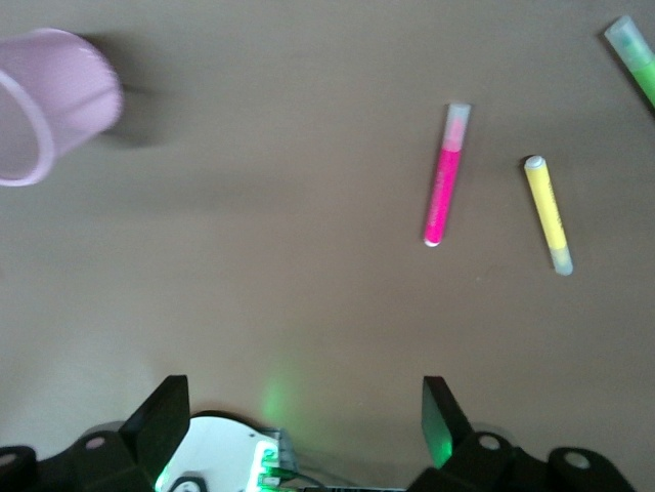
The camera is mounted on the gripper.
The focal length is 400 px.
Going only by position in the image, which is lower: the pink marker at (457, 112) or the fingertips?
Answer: the fingertips
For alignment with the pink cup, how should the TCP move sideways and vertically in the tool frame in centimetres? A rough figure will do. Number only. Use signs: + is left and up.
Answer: (17, 16)
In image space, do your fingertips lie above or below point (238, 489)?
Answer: above
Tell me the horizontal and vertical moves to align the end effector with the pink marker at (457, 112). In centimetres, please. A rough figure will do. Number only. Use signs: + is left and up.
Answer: (-11, 16)
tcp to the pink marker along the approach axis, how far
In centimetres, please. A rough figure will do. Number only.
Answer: 16
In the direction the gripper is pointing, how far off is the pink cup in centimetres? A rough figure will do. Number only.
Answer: 12
